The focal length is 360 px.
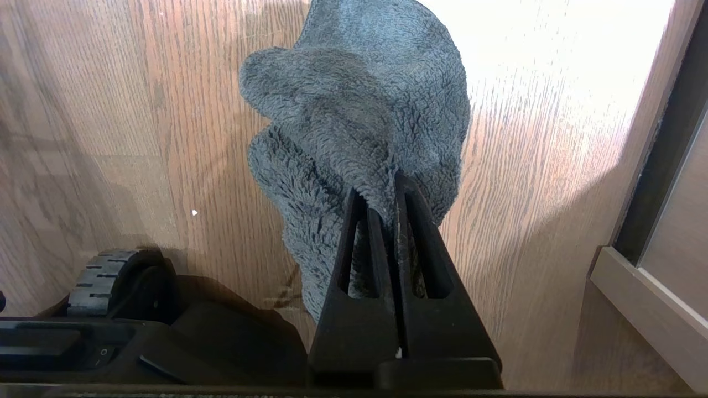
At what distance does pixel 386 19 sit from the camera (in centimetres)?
17.8

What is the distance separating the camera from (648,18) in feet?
1.322

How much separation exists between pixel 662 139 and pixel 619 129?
4.7cm

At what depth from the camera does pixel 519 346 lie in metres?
0.600

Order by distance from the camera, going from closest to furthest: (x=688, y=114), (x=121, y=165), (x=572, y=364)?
(x=688, y=114)
(x=121, y=165)
(x=572, y=364)

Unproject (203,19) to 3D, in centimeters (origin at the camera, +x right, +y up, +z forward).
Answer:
(-17.5, 21.6, 41.2)

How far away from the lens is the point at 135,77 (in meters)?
0.443

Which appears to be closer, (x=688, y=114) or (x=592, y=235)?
(x=688, y=114)

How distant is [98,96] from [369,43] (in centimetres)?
43.7

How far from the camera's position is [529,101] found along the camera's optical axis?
444mm

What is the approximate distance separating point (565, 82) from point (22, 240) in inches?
31.58

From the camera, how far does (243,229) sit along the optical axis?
52.7 cm

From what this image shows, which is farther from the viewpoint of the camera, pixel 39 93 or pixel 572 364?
pixel 572 364

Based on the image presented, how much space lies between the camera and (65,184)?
50.6cm

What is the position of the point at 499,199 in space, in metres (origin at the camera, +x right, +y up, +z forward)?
(0.201, 0.007, 0.498)

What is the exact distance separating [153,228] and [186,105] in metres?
0.197

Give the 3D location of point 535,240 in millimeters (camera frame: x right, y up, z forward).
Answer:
(263, -53, 519)

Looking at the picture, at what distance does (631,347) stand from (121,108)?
845 millimetres

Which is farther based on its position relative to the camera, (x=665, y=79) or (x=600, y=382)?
(x=600, y=382)

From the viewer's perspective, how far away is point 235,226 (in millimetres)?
526

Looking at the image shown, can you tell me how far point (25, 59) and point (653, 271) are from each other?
32.28 inches

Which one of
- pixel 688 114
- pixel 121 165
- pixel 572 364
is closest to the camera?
pixel 688 114

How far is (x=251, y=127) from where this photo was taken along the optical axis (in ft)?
1.524
